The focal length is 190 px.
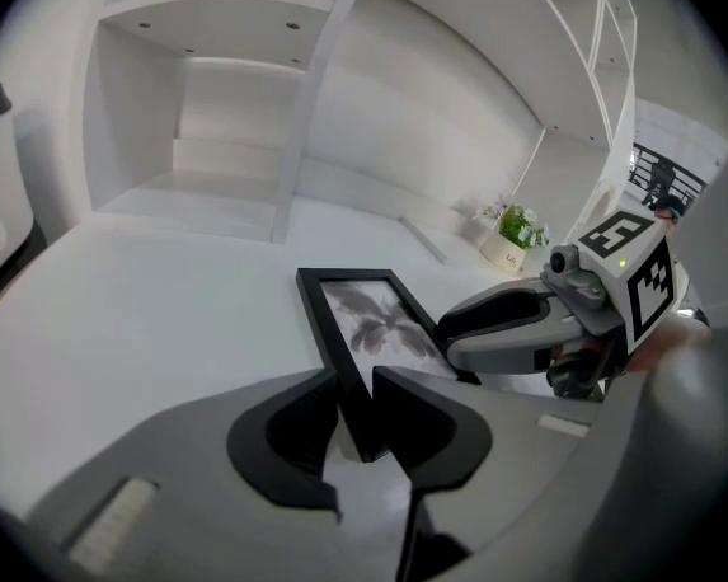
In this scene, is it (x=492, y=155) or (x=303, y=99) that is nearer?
(x=303, y=99)

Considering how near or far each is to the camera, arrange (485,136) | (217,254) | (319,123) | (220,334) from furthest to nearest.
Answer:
(485,136) > (319,123) > (217,254) > (220,334)

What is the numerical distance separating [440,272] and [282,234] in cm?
26.0

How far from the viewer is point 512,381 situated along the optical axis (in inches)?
7.11

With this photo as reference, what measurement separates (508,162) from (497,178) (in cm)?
7.2

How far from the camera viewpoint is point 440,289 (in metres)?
0.280

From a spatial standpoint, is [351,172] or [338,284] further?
[351,172]

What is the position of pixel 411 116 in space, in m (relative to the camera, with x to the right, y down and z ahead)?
(0.112, -0.397, 0.333)

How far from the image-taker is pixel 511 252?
45.5 centimetres

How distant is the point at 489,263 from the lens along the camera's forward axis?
48.6 centimetres

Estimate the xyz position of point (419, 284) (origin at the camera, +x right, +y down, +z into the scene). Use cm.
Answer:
(8.0, -0.9, 26.9)

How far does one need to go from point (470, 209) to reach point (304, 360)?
66.2 cm

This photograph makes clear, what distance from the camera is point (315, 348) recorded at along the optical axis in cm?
13.1

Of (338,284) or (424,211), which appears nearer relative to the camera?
(338,284)

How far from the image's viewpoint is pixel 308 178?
0.359 meters

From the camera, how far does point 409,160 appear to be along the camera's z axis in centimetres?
40.8

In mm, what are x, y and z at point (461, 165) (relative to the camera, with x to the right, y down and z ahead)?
(282, -349, 446)

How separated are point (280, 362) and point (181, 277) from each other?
116 millimetres

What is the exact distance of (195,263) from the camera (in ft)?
0.462

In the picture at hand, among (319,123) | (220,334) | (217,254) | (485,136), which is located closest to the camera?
(220,334)

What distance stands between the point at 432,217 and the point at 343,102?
1.247ft

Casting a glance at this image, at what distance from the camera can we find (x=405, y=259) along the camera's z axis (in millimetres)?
313

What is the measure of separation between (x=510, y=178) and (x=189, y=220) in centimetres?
85.1
